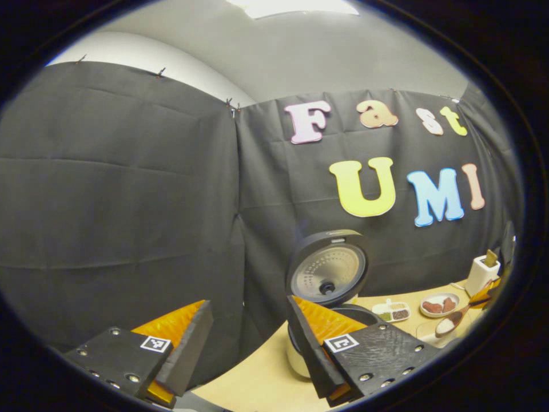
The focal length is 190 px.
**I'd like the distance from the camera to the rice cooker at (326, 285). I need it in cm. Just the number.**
47.7

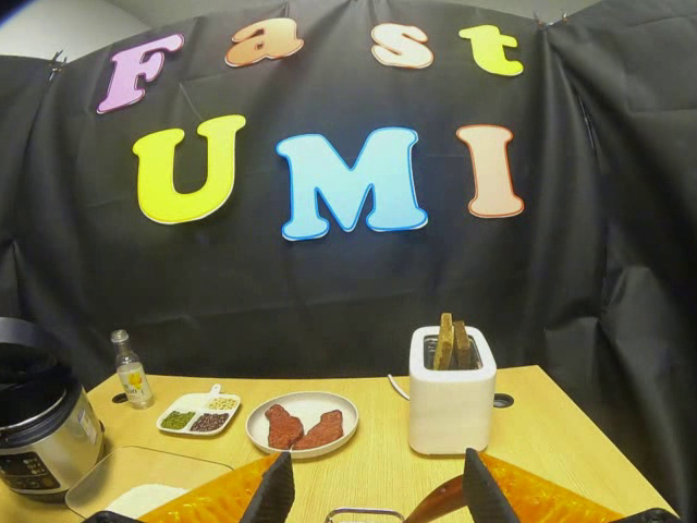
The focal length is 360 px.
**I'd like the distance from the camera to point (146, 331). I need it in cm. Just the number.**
87.8

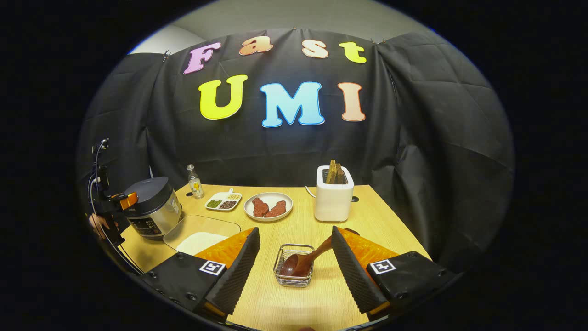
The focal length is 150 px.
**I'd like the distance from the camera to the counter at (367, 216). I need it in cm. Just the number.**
47.0

